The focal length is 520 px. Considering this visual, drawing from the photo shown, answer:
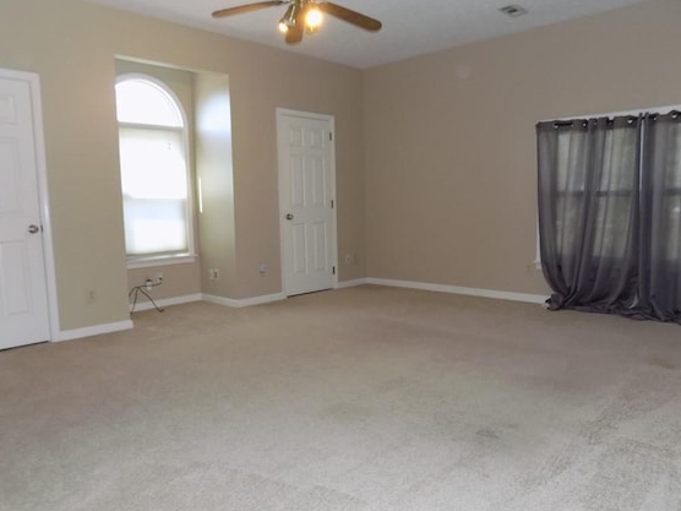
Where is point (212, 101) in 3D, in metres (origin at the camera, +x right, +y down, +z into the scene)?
(-1.39, -1.67, 5.69)

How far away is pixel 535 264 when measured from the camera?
18.3 ft

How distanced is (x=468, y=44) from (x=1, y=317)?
17.4ft

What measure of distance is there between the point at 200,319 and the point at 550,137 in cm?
389

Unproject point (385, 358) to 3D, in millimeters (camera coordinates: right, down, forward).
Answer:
(317, 734, 3729)

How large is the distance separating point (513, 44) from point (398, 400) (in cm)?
428

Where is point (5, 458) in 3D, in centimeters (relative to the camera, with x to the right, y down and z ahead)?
(-150, 91, 229)

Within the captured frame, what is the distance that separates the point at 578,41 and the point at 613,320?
8.79 feet

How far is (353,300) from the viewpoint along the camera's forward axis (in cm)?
597

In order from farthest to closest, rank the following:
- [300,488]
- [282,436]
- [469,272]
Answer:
[469,272] → [282,436] → [300,488]

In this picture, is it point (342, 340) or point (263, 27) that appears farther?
point (263, 27)

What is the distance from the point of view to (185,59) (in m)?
5.10

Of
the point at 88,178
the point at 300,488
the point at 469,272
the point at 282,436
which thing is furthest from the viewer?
the point at 469,272

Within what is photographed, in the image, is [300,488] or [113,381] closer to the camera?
[300,488]

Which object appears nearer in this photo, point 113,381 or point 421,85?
point 113,381

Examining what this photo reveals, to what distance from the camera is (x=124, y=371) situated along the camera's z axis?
3512 mm

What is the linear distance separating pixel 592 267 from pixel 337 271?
302 cm

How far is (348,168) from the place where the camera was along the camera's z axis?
692 centimetres

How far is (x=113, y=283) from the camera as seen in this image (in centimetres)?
469

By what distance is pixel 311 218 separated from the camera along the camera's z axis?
6482 millimetres

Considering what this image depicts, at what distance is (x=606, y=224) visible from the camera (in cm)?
495

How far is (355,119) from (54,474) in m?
5.70

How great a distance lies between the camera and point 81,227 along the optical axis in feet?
14.6
